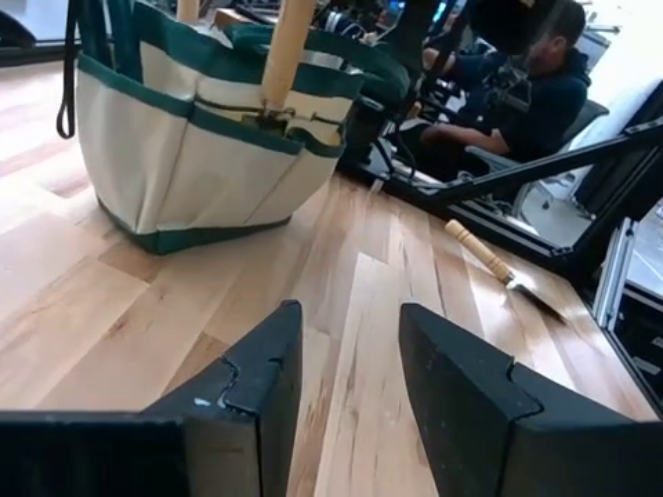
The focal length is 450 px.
Q: If you measured from the camera, would the spot at pixel (65, 381) or the spot at pixel (136, 192) be closer?
A: the spot at pixel (65, 381)
Q: Range to the spot at pixel (464, 401)?
A: 7.1 cm
Q: Could you figure out which of the spot at pixel (626, 209) and the spot at pixel (191, 195) is farther away?
A: the spot at pixel (626, 209)
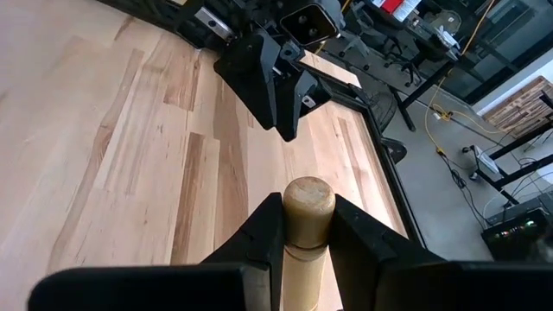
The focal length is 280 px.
Q: If you measured from the camera, would the spot at pixel (27, 232) or the spot at pixel (384, 49) be closer?
A: the spot at pixel (27, 232)
Q: Range to the spot at pixel (226, 197)?
A: 36.3 cm
Q: Could you figure out which of the spot at pixel (295, 35) and the spot at pixel (46, 82) is farther away?
A: the spot at pixel (46, 82)
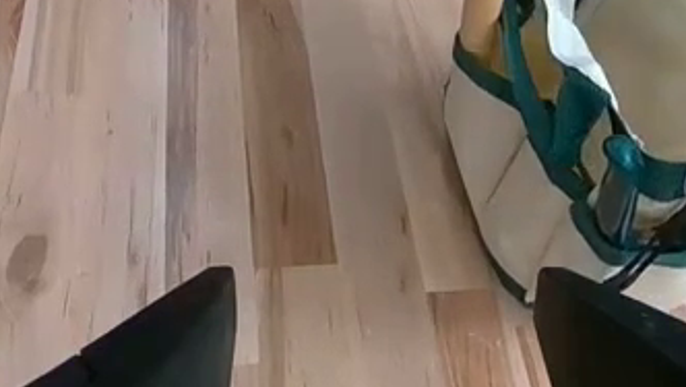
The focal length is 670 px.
Q: If you measured from the camera, would the spot at pixel (23, 36) or the spot at pixel (248, 361) be closer?
A: the spot at pixel (248, 361)
Q: Range to the spot at pixel (387, 40)?
A: 45.0 cm
Q: Could you figure out which of the spot at pixel (81, 100) and the spot at pixel (635, 249) is farther away?
A: the spot at pixel (81, 100)
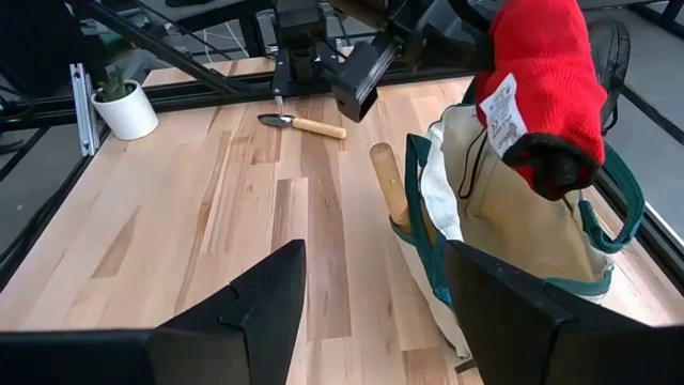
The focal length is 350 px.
Q: If you measured from the camera, would the spot at pixel (430, 22) or the spot at pixel (197, 271) be closer?
A: the spot at pixel (430, 22)
Q: Range to the spot at pixel (639, 201)?
A: 24.4 cm
Q: Could you figure out which of the spot at pixel (305, 91) and the spot at pixel (59, 219) is farther away?
A: the spot at pixel (305, 91)
